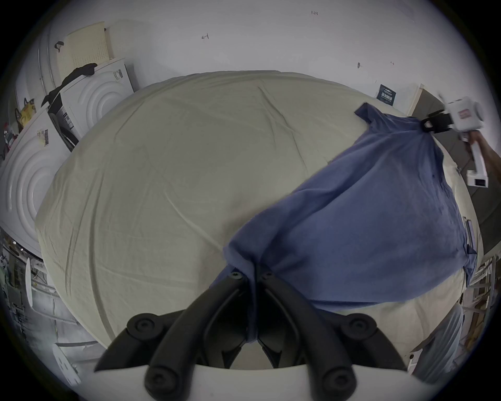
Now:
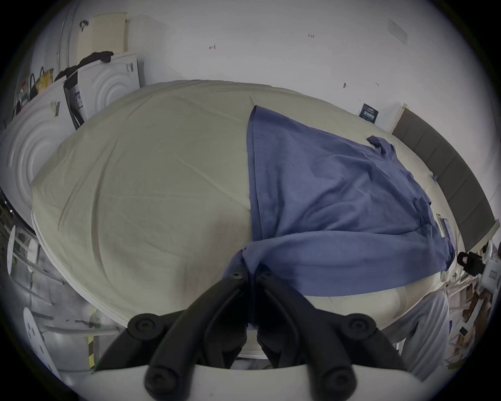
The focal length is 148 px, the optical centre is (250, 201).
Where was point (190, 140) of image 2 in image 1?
[187, 172]
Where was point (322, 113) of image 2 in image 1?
[346, 101]
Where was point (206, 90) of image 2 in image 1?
[205, 86]
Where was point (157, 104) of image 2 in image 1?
[148, 113]
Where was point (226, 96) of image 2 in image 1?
[230, 90]
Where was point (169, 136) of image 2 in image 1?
[160, 166]
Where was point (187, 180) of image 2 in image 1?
[193, 254]
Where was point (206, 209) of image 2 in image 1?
hidden
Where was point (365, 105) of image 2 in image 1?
[381, 86]
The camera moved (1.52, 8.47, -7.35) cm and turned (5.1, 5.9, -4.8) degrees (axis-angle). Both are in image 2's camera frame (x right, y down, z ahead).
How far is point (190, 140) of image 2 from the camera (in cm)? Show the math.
In image 1: (187, 172)
Lens distortion: too large to triangulate
Estimated depth ≈ 25.1 cm
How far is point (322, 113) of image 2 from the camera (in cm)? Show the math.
In image 1: (346, 101)
Lens distortion: too large to triangulate
Estimated depth ≈ 50.0 cm
